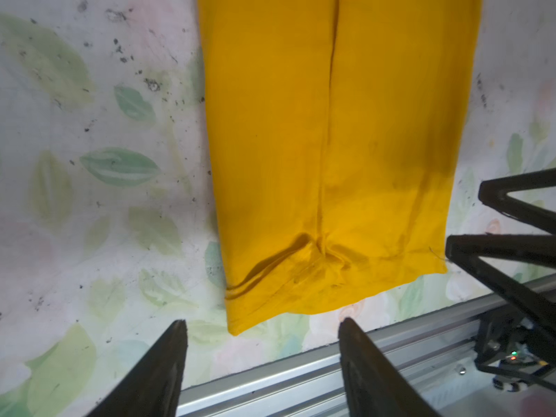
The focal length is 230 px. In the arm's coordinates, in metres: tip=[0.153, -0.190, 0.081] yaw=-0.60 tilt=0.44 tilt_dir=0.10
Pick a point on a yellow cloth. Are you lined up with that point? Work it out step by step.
Yellow cloth: at (338, 83)
Spot straight below the gripper: (230, 269)
Offset right in the picture ≈ 0.081 m
Offset up in the picture ≈ 0.112 m
Picture right, in the arm's axes = (cos(yaw), sin(yaw)) = (cos(-0.60), sin(-0.60)) = (0.825, -0.565)
Picture up, in the arm's axes = (-sin(yaw), cos(yaw)) = (0.565, 0.825)
Move = offset right × picture right + offset up × picture up = 0.081 × (0.825, -0.565) + 0.112 × (0.565, 0.825) = (0.130, 0.047) m
Goal = tip + move = (0.153, -0.190) + (0.130, 0.047) = (0.283, -0.143) m
Length of the move = √(0.130² + 0.047²) = 0.138 m
Lined up (within 0.02 m)? 0.138 ≥ 0.02, so no
